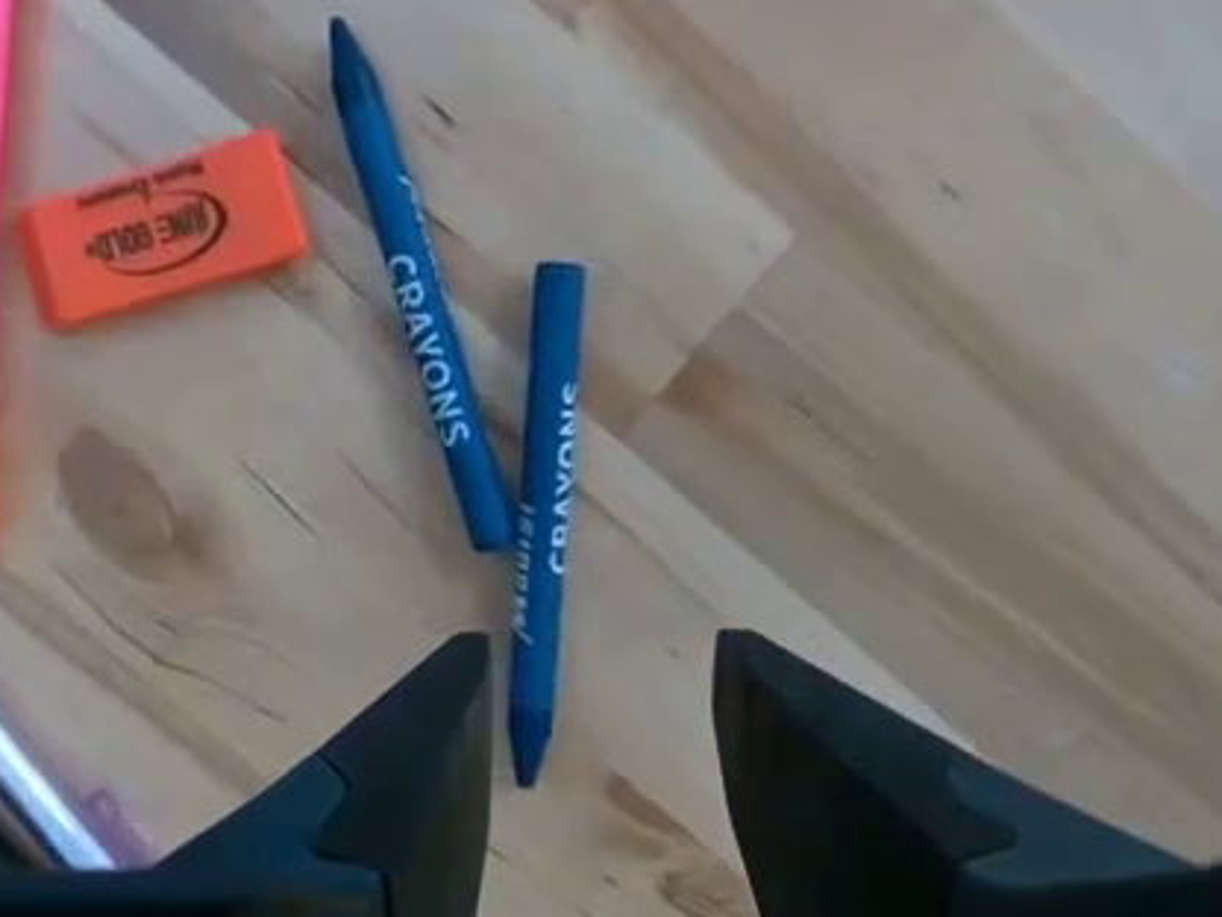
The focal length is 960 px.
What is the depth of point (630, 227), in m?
0.16
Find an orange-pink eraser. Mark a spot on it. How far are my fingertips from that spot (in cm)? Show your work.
Where the fingertips would meet: pixel (613, 671), depth ≈ 10.9 cm
Orange-pink eraser: pixel (163, 227), depth ≈ 15.9 cm
Ahead = object depth - fingertip depth = 15.9 - 10.9 = 5.0 cm
Right of the fingertips ≈ -7.0 cm
Down from the fingertips ≈ -6.5 cm
Distance = √(ahead² + right² + down²) = √(5.0² + (-7.0)² + (-6.5)²) = 10.8 cm
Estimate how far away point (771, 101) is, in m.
0.15
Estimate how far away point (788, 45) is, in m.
0.15
